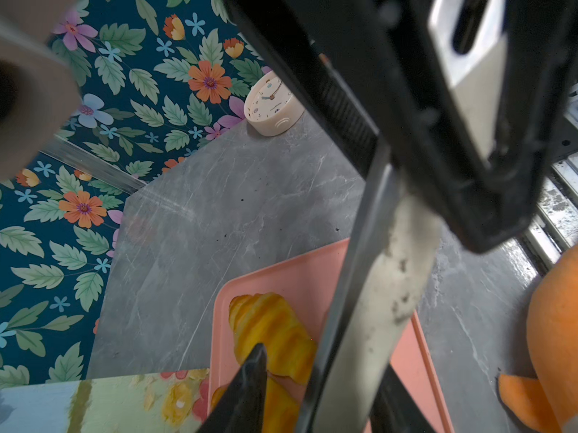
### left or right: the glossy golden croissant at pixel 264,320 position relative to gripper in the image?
left

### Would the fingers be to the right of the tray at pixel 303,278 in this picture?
yes

